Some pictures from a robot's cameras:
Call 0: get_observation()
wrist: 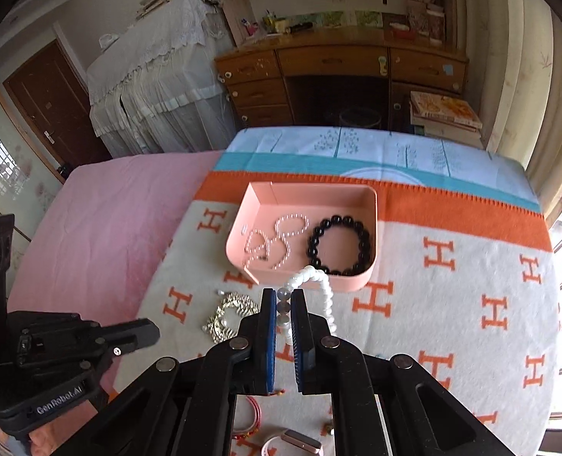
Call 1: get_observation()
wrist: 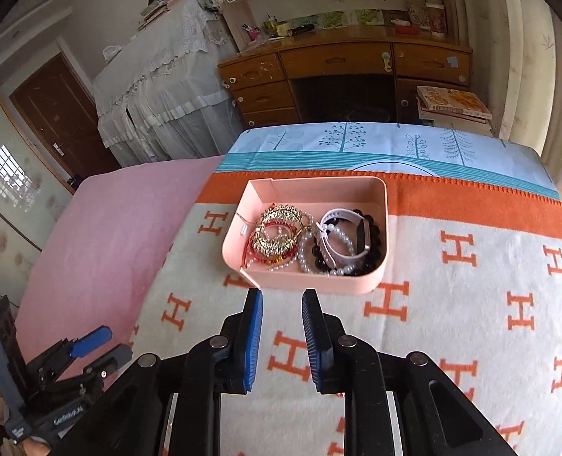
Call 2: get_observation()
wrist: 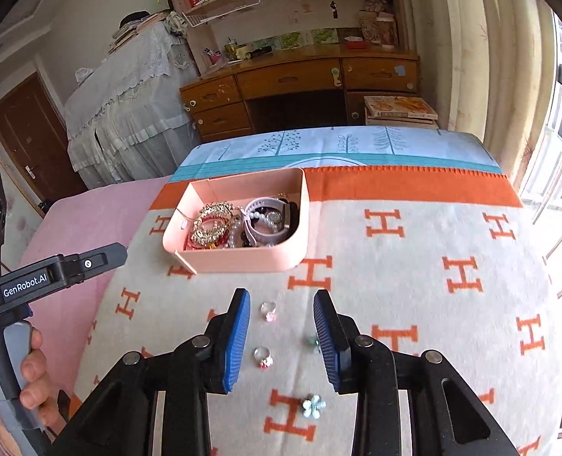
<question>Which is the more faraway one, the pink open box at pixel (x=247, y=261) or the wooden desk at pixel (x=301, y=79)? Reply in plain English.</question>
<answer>It's the wooden desk.</answer>
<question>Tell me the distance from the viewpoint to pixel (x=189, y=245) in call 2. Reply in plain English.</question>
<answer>The camera is 0.319 m from pixel (x=189, y=245) in call 2.</answer>
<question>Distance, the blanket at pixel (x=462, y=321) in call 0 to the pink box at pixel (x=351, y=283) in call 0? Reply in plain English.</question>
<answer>Roughly 0.155 m.</answer>
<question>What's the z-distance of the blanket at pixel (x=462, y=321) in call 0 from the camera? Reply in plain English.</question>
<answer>Roughly 0.203 m.</answer>
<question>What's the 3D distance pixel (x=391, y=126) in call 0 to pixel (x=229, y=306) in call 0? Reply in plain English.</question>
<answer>About 1.101 m, straight-line.</answer>
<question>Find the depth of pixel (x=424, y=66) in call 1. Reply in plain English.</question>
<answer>The depth is 0.655 m.</answer>
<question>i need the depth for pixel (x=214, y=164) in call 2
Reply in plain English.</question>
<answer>0.465 m.</answer>
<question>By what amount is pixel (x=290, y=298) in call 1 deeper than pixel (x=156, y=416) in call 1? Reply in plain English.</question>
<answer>Pixel (x=290, y=298) in call 1 is farther by 0.212 m.</answer>
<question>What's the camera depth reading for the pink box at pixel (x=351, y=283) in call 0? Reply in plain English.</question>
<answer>I'd estimate 0.238 m.</answer>
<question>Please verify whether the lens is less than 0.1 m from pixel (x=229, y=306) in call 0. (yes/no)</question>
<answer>no</answer>
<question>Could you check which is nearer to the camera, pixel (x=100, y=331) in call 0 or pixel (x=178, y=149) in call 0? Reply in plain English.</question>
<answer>Pixel (x=100, y=331) in call 0 sits closer.</answer>
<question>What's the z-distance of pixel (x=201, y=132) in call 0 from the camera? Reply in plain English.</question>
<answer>It's roughly 1.330 m from the lens.</answer>
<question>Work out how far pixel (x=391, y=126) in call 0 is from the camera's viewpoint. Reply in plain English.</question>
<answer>0.988 m or so.</answer>
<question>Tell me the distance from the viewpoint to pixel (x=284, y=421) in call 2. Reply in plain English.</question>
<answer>It's about 0.157 m away.</answer>
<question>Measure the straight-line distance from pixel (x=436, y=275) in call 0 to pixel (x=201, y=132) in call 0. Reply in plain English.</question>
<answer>Estimated: 1.443 m.</answer>
